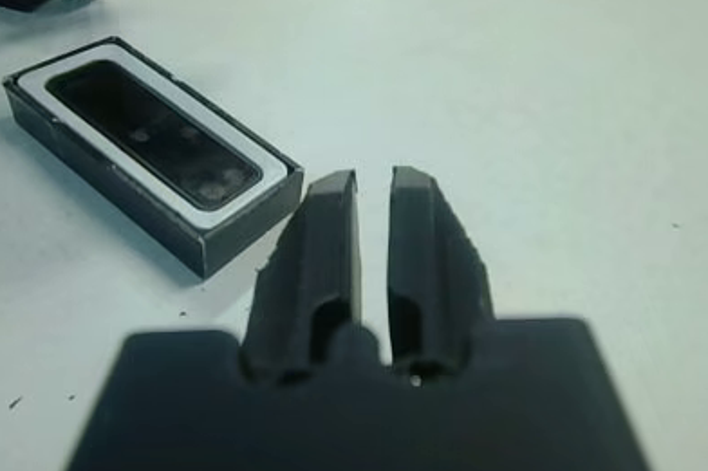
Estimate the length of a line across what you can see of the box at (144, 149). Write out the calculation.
Actual span: about 5.3 cm
Edges: (105, 196), (196, 90)
Apparent span = sqrt((196 - 105)^2 + (196 - 90)^2) = 140 px
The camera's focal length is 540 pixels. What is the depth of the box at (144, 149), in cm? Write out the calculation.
Distance = focal length * actual span / apparent span = 540 * 5.3 / 140 = 20.4 cm
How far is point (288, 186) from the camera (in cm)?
19.4
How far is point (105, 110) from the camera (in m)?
0.196
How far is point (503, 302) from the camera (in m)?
0.201
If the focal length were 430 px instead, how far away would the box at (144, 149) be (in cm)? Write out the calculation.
Distance = focal length * actual span / apparent span = 430 * 5.3 / 140 = 16.3 cm
